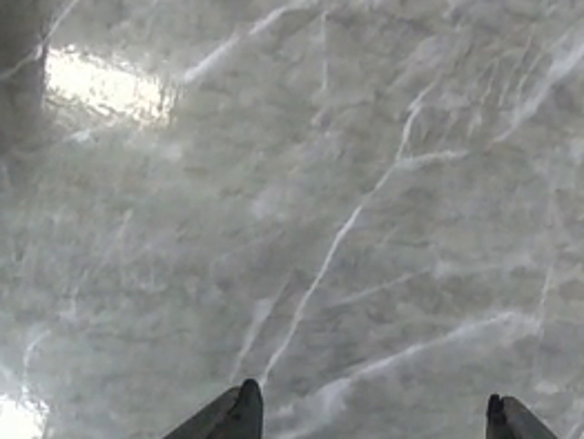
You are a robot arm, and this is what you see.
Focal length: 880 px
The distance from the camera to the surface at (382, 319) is 34.0 centimetres.
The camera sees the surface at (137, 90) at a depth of 32.3 centimetres.
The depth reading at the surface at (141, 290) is 32.7 centimetres.
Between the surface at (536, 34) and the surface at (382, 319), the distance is 12.8 centimetres.
